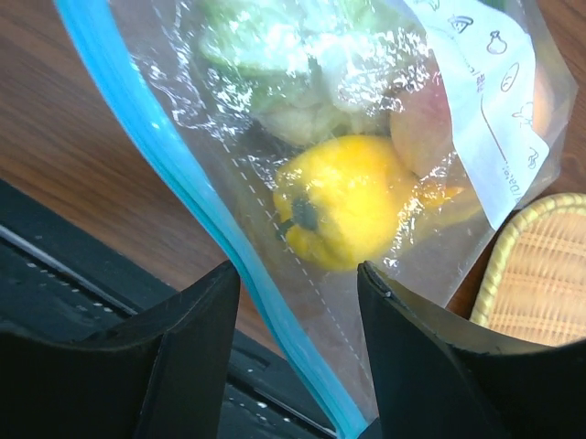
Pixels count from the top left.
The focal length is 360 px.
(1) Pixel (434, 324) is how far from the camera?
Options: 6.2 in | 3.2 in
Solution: 3.2 in
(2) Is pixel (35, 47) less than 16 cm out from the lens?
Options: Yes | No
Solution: No
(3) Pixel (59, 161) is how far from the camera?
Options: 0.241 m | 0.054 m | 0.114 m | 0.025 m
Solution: 0.241 m
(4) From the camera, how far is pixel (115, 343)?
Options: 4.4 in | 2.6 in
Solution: 2.6 in
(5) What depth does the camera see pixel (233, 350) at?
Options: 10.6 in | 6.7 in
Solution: 10.6 in
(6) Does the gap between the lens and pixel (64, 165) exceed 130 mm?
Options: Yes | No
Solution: Yes
